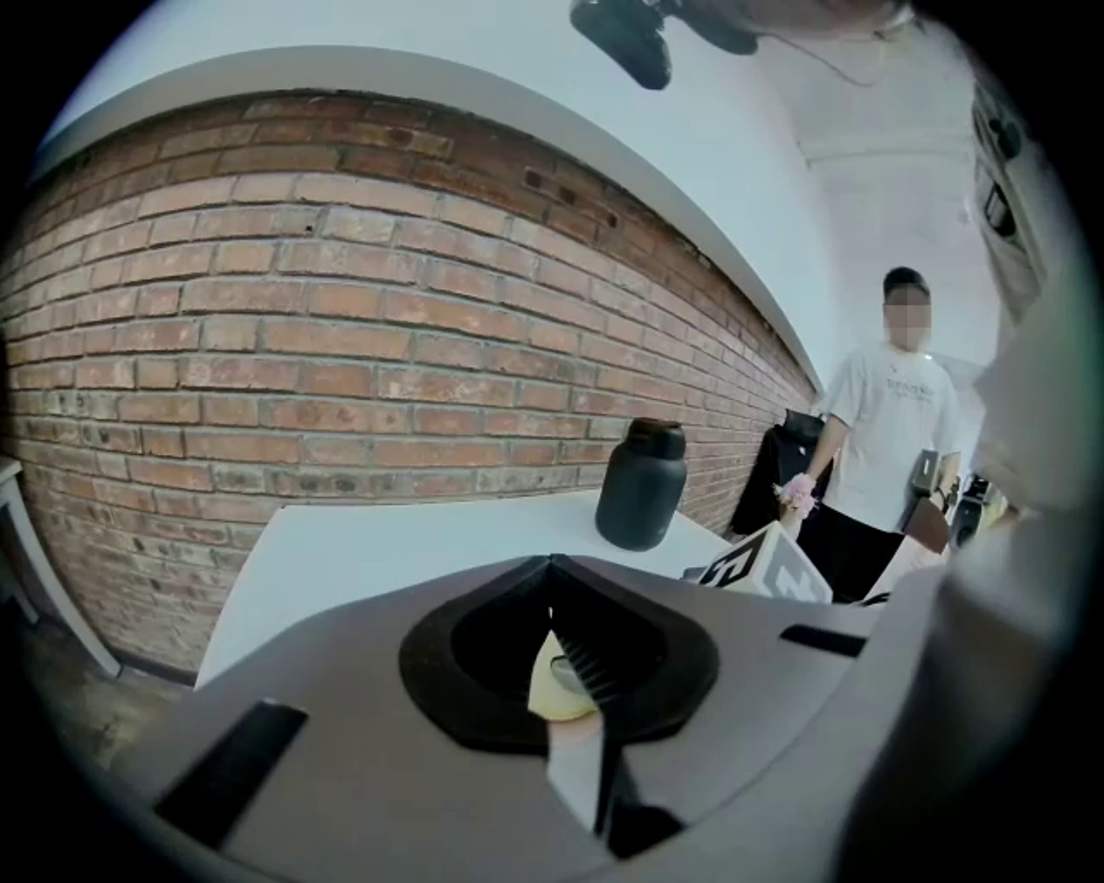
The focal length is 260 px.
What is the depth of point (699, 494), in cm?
97.7
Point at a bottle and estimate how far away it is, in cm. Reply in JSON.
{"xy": [646, 476], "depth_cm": 38.7}
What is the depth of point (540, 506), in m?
0.52
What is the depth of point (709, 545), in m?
0.46
